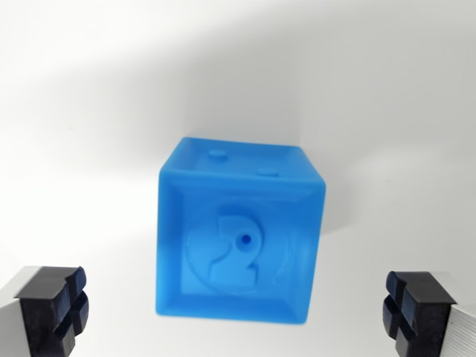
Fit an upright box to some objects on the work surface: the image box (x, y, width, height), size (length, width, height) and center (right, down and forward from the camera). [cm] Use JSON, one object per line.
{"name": "blue toy block", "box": [156, 138, 169, 186], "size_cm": [5.4, 5.2, 5.3], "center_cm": [0.1, 1.6, 15.0]}

